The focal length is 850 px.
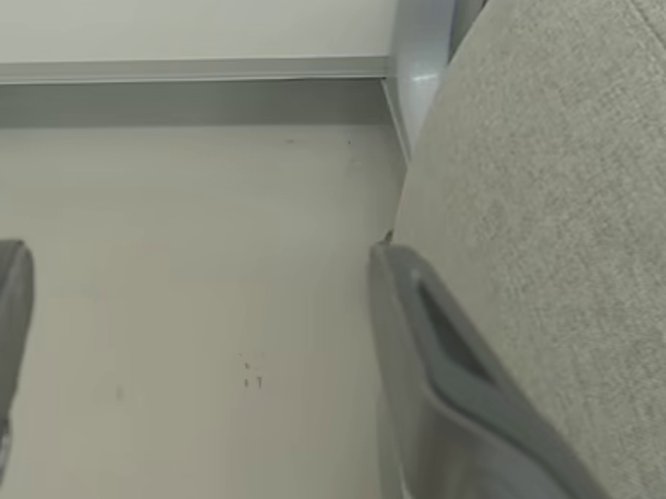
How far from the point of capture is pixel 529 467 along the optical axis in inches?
3.18

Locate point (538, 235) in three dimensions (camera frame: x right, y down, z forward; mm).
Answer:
(54, -4, 240)

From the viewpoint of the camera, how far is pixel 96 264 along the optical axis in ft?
1.855

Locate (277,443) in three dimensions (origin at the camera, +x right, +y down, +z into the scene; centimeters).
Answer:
(-3.2, 11.0, 48.7)

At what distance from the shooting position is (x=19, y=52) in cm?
59.7

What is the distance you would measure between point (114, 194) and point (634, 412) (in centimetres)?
48.4

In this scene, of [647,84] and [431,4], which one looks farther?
[431,4]

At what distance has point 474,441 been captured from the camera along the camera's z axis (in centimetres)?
8.4

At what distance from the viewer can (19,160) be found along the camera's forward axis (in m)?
0.632

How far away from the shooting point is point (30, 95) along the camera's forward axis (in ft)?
2.259

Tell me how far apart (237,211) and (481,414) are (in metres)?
0.537

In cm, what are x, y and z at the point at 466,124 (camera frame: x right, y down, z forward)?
(4.5, -4.3, 30.0)

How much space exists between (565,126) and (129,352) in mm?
347

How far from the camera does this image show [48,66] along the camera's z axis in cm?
60.8

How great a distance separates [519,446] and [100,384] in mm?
451

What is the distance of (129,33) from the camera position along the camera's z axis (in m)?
0.598

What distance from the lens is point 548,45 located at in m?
0.269

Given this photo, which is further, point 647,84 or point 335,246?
point 335,246

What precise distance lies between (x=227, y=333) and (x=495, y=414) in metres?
0.460

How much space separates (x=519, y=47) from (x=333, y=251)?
12.88 inches
